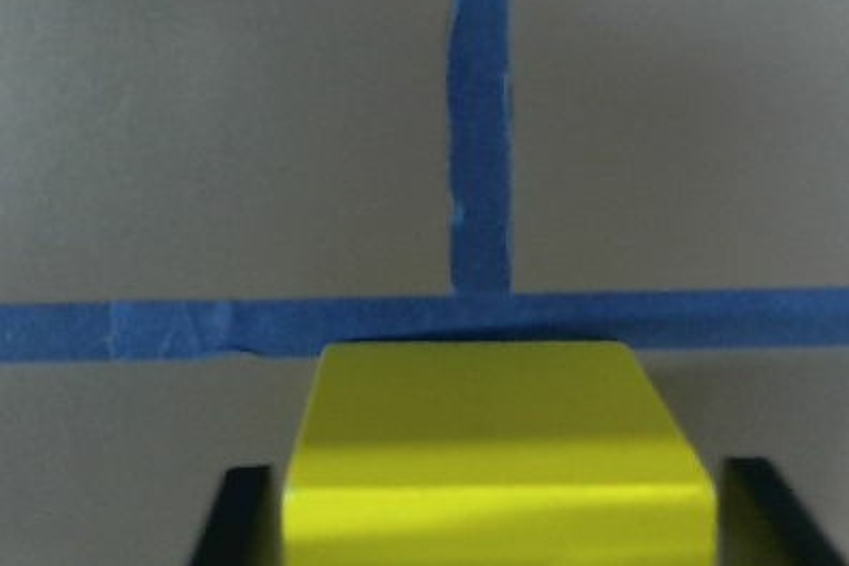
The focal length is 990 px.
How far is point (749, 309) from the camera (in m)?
0.164
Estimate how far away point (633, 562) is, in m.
0.113
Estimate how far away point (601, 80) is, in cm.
15.9
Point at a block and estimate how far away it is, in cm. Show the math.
Position in the image: (500, 500)
Edges: (284, 501), (712, 501)
Span in the image = 712 - 284 = 428 px
Actual span ≈ 4.8 cm
Depth = focal length * actual span / span in the image = 990 * 4.8 / 428 = 11.1 cm
